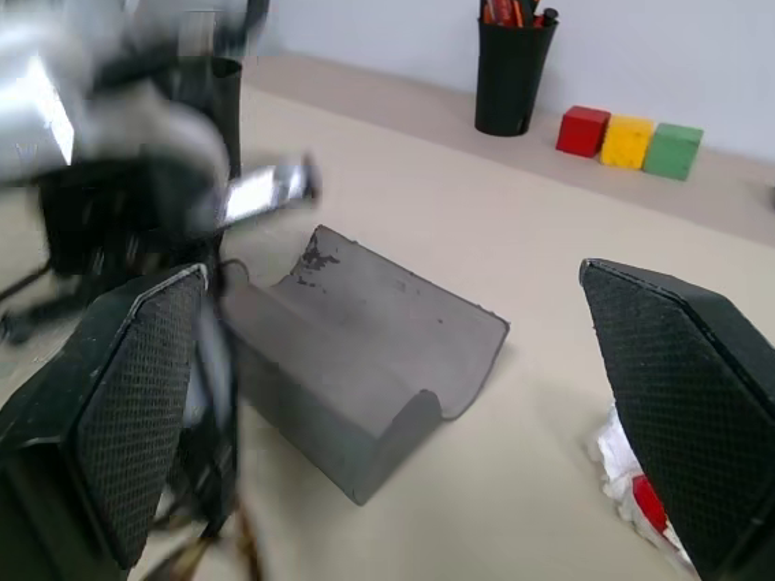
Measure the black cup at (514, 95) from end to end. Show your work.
Actual size ≈ 11.5 cm
Edge pixels: (513, 136), (517, 27)
Size in pixels = √((517 − 513)² + (136 − 27)²) = 109 px
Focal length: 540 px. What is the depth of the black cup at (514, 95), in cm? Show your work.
Depth = focal length × actual size ÷ size in pixels = 540 × 11.5 ÷ 109 = 57.0 cm
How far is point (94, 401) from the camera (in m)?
0.06
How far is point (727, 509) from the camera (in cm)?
6.3
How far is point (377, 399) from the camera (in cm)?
24.2
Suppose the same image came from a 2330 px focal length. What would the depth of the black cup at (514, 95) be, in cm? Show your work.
Depth = focal length × actual size ÷ size in pixels = 2330 × 11.5 ÷ 109 = 245.8 cm
